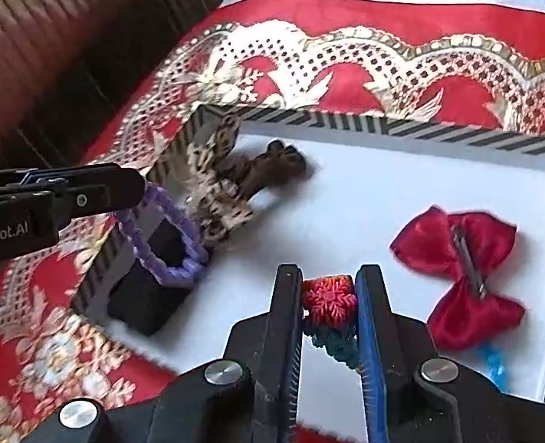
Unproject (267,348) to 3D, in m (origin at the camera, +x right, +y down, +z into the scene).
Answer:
(-0.001, 0.025, 0.091)

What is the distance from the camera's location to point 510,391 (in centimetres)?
23.7

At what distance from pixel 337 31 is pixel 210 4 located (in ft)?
1.329

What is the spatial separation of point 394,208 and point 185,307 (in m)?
0.171

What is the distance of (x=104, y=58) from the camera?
626 millimetres

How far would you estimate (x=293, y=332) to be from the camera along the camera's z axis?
3.82 inches

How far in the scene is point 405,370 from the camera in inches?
3.22

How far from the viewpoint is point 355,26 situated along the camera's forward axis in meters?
0.423

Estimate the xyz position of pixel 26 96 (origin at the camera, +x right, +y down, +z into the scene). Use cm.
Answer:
(-32.7, -15.3, 54.6)

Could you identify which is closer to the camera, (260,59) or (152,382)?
(152,382)

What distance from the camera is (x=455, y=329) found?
25.2 cm

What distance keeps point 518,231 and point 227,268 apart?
0.696 ft

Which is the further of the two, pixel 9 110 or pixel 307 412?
pixel 9 110

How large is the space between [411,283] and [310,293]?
0.195m

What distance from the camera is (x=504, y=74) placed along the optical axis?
337 millimetres

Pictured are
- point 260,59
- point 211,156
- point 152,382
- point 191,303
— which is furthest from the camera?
point 260,59

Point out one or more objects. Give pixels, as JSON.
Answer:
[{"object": "colourful beaded bracelet", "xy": [328, 296]}]

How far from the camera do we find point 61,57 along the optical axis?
1.872 feet
